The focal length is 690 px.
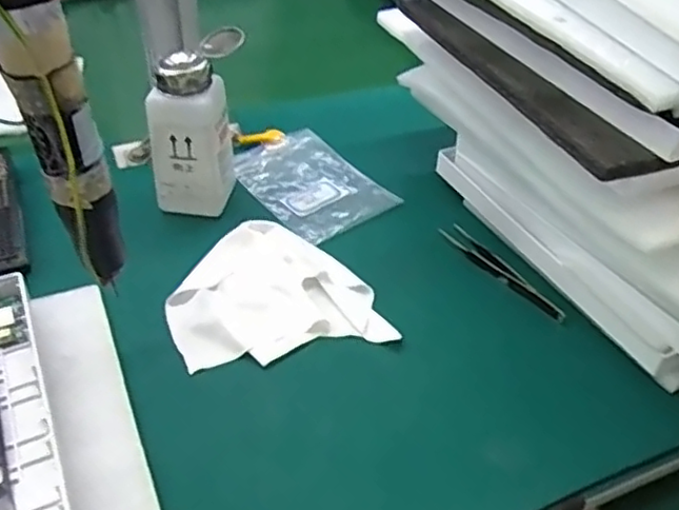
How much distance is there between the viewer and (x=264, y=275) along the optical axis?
0.493 meters

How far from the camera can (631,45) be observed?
369mm

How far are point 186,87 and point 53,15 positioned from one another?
0.617 ft

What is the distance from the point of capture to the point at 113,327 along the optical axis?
444 mm

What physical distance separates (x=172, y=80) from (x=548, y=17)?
255 mm

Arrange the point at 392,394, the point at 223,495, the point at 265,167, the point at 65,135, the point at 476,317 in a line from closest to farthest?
the point at 65,135 < the point at 223,495 < the point at 392,394 < the point at 476,317 < the point at 265,167

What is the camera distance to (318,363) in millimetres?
451

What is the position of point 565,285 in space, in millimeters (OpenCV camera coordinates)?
(159, 21, 485)

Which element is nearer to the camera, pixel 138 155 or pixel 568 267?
pixel 568 267

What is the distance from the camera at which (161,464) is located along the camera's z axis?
15.39 inches

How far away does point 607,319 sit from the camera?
45.4cm

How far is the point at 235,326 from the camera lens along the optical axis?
18.32 inches

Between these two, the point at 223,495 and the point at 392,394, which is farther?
the point at 392,394

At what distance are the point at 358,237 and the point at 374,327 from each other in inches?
3.96

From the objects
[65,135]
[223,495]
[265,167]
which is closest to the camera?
[65,135]

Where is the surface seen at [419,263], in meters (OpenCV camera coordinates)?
(0.060, 0.007, 0.517)

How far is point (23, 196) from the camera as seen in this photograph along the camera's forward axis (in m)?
0.535

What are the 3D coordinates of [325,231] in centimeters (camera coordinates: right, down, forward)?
(-1.1, -1.9, 54.9)

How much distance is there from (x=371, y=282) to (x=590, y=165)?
7.28 inches

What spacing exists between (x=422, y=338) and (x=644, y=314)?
140 millimetres

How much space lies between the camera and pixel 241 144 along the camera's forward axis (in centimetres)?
61.4

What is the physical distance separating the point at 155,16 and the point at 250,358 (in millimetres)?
275

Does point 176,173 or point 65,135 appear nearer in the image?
point 65,135
